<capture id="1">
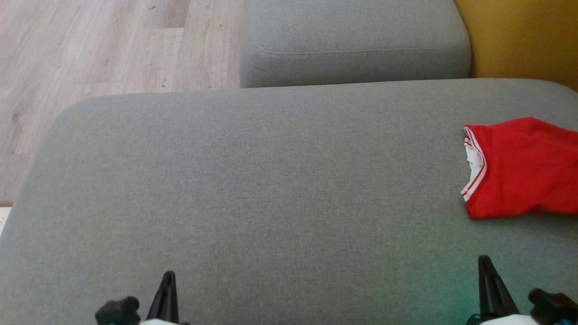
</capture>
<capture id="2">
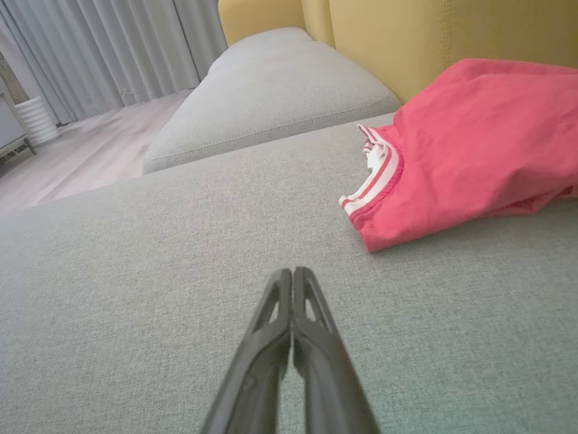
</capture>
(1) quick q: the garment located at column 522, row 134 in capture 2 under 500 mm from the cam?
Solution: yes
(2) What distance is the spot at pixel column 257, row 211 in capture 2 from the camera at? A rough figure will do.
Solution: 300 mm.
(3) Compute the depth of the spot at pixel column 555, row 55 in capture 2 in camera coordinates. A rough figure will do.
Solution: That's 567 mm.
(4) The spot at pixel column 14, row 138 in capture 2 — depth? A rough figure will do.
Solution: Approximately 2727 mm.
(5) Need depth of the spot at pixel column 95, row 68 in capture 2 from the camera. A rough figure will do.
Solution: Close to 3613 mm.
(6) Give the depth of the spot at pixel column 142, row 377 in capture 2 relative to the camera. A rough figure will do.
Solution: I'd estimate 190 mm.
